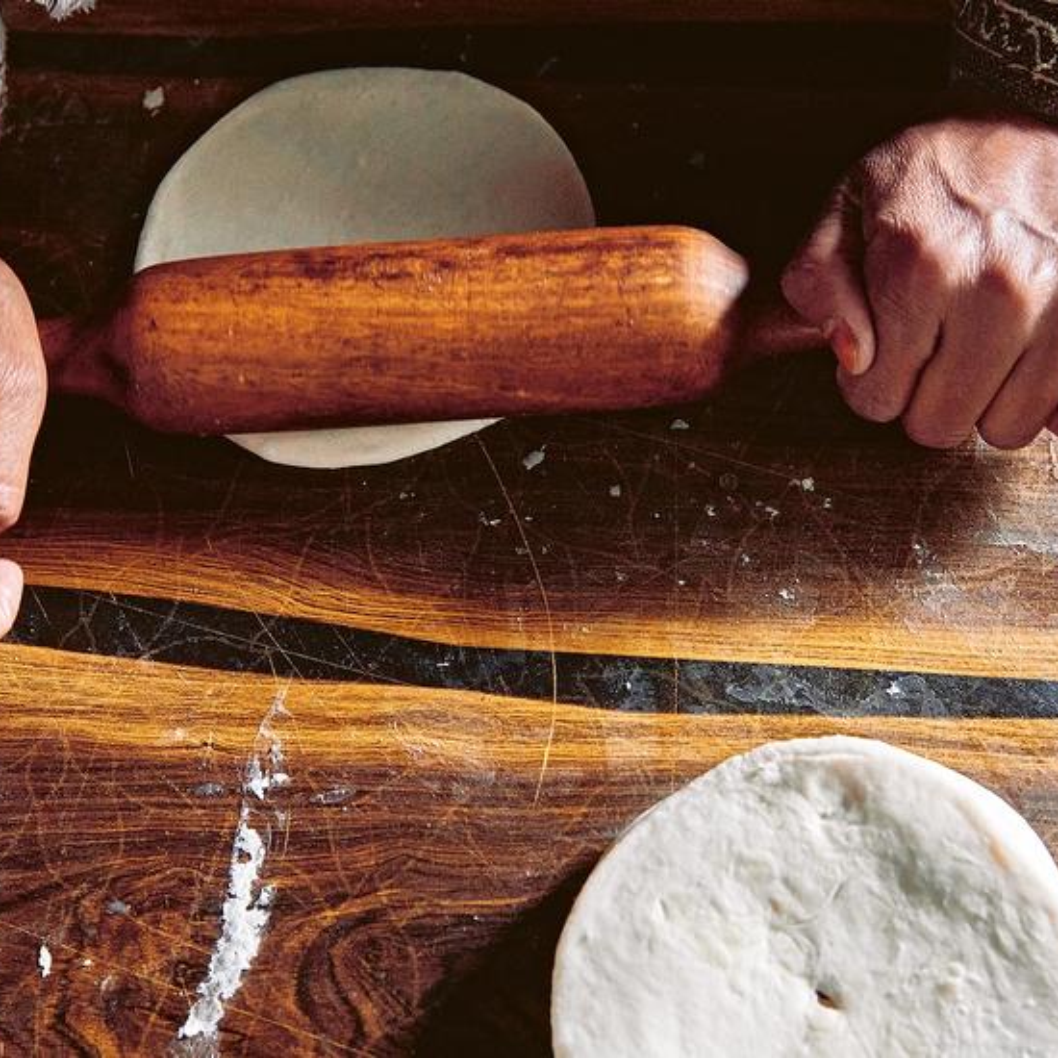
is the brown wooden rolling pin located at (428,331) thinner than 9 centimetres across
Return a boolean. True
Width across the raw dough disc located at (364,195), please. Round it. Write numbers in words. Fourteen centimetres
